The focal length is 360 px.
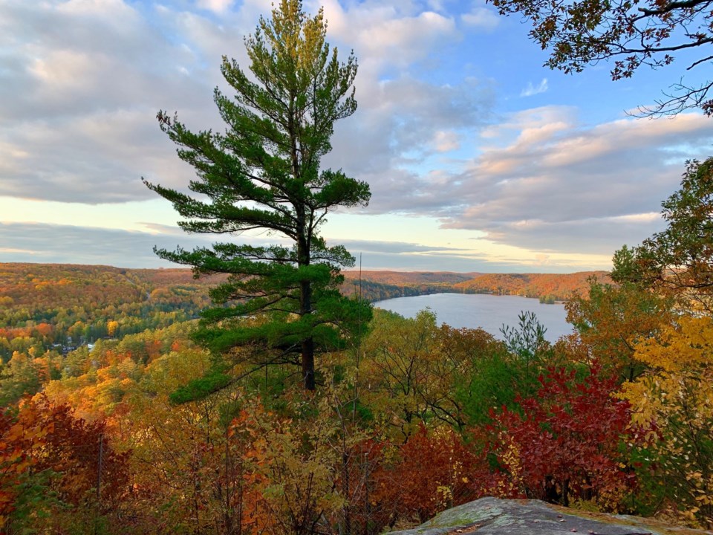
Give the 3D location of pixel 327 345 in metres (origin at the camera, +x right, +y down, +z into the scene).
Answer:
(-0.94, 2.54, 11.90)

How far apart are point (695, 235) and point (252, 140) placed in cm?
1269

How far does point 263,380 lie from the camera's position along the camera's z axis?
46.1 feet

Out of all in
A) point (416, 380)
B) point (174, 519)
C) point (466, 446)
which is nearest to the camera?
point (174, 519)

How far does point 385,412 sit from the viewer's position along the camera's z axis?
43.2ft

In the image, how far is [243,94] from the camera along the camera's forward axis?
41.4 ft

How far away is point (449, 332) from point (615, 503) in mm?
13239

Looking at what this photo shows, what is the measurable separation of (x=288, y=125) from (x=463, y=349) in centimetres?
1295

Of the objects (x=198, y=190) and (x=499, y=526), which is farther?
(x=198, y=190)

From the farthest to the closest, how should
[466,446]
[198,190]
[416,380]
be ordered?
[416,380] > [198,190] > [466,446]

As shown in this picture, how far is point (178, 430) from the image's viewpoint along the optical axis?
7926 mm

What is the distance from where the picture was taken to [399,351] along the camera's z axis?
61.8 feet

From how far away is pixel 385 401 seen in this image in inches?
513

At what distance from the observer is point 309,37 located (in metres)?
12.4

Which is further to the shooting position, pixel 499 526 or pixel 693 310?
pixel 693 310

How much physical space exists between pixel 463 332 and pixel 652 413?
13.2 meters

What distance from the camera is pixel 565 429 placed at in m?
6.08

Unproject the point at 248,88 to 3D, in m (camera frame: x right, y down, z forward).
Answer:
(-3.68, -6.11, 12.38)

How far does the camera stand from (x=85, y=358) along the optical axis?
2970 inches

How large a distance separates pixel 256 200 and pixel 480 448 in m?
9.59

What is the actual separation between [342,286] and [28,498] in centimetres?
1057

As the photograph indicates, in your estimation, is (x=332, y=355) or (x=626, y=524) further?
(x=332, y=355)

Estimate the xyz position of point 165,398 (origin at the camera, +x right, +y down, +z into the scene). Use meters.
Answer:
(-6.03, 4.13, 11.46)
